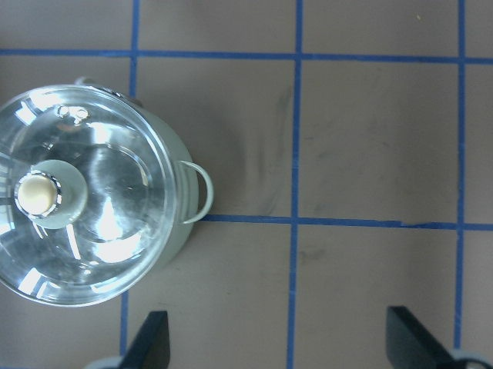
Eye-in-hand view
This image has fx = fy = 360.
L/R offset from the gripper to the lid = left 19 cm
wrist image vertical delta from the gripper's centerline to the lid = up 3 cm
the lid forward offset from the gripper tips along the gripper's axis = 24 cm
